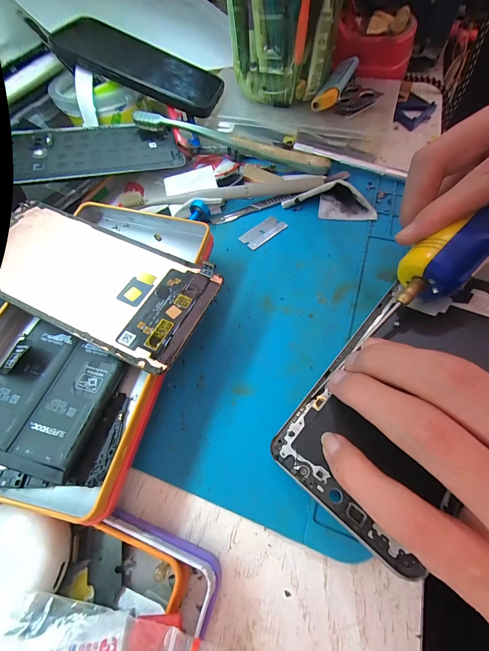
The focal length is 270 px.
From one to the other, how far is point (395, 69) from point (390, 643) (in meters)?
0.439

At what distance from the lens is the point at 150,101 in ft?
0.806

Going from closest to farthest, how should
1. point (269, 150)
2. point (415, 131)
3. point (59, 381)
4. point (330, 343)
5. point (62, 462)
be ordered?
1. point (62, 462)
2. point (59, 381)
3. point (330, 343)
4. point (269, 150)
5. point (415, 131)

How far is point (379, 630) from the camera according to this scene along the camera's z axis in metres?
0.107

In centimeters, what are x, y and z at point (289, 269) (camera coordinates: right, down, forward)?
(3.4, -4.2, 20.1)

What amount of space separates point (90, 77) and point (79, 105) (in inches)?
0.97

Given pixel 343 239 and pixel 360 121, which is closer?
pixel 343 239

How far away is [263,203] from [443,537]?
0.236 metres

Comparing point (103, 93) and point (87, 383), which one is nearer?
point (87, 383)

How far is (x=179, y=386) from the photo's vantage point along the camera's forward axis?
161 millimetres

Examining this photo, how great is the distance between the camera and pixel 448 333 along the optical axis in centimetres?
14.8

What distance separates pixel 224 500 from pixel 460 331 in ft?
0.502

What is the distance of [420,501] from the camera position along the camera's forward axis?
0.091 m

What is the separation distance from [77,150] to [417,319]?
0.973ft

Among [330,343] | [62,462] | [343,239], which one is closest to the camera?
[62,462]

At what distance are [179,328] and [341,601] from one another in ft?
0.462

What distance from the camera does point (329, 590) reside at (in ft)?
0.374

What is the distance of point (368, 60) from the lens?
0.269 meters

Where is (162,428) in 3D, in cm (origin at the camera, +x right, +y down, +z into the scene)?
(-4.6, 5.8, 15.0)

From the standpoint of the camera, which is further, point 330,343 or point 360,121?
point 360,121

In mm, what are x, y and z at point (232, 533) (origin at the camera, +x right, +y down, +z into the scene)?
(-6, 98, 126)

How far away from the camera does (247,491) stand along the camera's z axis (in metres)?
0.133

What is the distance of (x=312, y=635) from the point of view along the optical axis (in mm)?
108
